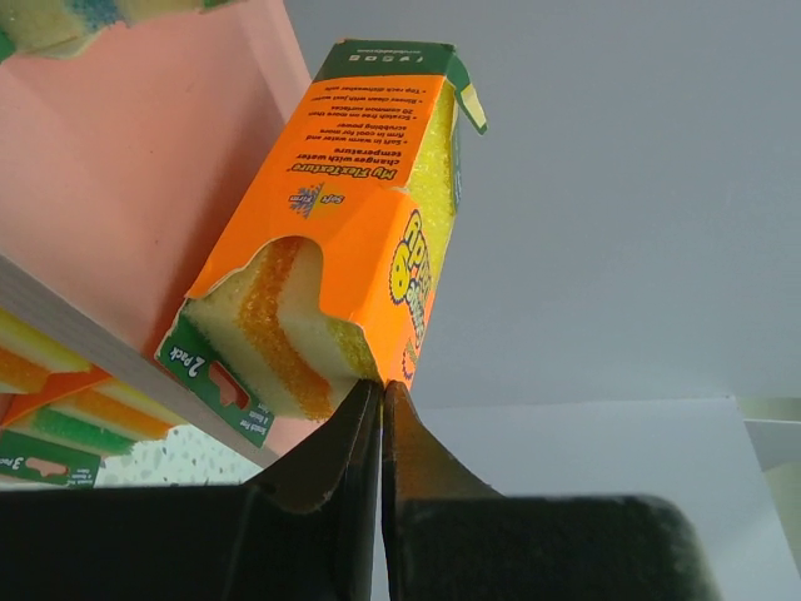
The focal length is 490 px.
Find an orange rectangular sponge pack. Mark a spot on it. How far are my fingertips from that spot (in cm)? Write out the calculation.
Where the fingertips would meet: at (381, 385), depth ≈ 14.8 cm
Orange rectangular sponge pack: at (309, 299), depth ≈ 12.0 cm
Forward = object depth - fingertip depth = 12.0 - 14.8 = -2.8 cm
Right of the fingertips ≈ -1.6 cm
Down from the fingertips ≈ -2.6 cm
Total distance = sqrt(forward^2 + right^2 + down^2) = sqrt((-2.8)^2 + (-1.6)^2 + (-2.6)^2) = 4.1 cm
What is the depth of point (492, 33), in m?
0.31
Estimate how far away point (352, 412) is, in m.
0.11
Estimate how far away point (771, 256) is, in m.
0.53
